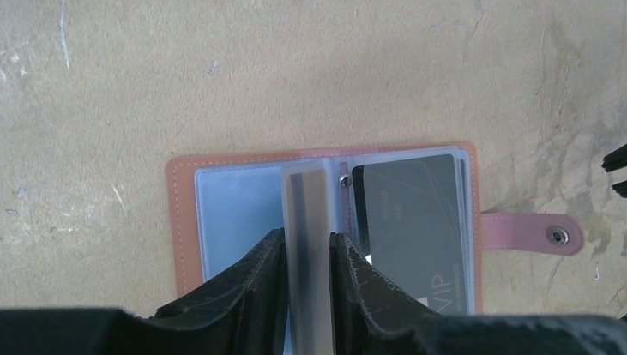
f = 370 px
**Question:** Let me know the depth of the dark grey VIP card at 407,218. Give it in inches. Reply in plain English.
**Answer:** It's 7 in away.

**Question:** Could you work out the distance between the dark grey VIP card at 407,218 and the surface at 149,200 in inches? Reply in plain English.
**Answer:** Just about 5 in.

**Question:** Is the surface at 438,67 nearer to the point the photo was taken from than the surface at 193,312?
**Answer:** No.

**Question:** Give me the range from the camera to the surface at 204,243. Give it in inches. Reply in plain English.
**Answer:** Approximately 7 in.

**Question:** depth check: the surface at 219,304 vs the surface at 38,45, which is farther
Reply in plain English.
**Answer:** It would be the surface at 38,45.

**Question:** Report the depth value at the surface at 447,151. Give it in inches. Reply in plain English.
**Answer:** Around 7 in.

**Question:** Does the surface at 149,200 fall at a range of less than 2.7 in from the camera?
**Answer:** No.

